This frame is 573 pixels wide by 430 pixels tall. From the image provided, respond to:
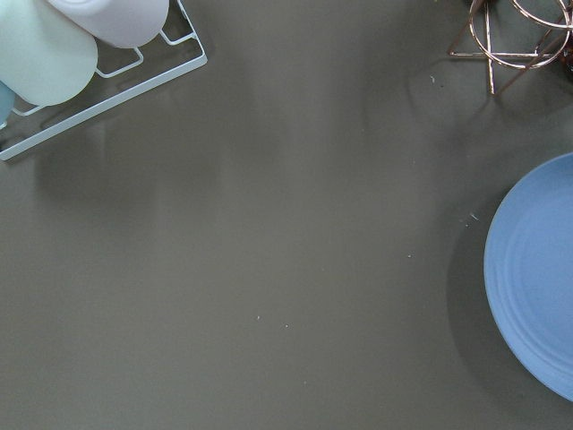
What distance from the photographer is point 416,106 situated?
0.41 metres

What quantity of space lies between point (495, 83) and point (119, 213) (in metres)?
0.39

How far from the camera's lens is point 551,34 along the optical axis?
1.369 feet

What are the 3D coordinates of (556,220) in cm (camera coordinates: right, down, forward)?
(25.1, 0.3, 38.7)

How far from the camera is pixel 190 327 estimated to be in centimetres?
38.3

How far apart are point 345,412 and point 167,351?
0.17 meters

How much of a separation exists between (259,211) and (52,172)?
0.680 feet

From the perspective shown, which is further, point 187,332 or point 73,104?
point 73,104

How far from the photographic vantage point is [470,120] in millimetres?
406

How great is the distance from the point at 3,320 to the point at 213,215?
21.9 cm

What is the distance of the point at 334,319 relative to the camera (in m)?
0.38

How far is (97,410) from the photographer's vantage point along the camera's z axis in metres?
0.37

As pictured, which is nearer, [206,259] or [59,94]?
[59,94]

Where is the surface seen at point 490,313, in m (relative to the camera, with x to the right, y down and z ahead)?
(0.185, 0.088, 0.379)

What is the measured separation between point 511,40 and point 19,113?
19.34 inches

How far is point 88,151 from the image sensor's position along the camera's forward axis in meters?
0.41

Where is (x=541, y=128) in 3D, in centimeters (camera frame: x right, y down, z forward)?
(24.7, -8.7, 40.4)

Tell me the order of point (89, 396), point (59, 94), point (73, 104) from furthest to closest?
point (73, 104) → point (89, 396) → point (59, 94)

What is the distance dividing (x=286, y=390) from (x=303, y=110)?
263 mm

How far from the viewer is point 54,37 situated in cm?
28.9

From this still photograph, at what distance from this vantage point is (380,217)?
1.294 feet

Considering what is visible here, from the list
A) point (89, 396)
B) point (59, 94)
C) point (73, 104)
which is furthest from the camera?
point (73, 104)
